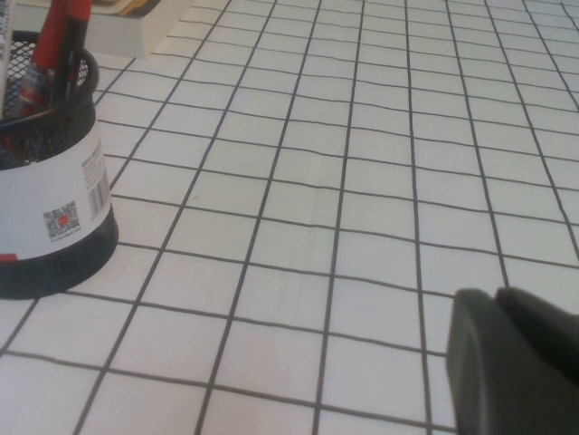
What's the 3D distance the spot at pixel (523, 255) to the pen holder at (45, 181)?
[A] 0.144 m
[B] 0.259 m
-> [B]
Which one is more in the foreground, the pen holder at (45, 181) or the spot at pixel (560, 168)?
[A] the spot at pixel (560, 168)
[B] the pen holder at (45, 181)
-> [B]
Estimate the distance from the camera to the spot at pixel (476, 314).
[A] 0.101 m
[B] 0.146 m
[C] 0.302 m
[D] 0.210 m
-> [A]
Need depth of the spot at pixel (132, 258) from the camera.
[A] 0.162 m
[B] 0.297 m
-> [B]
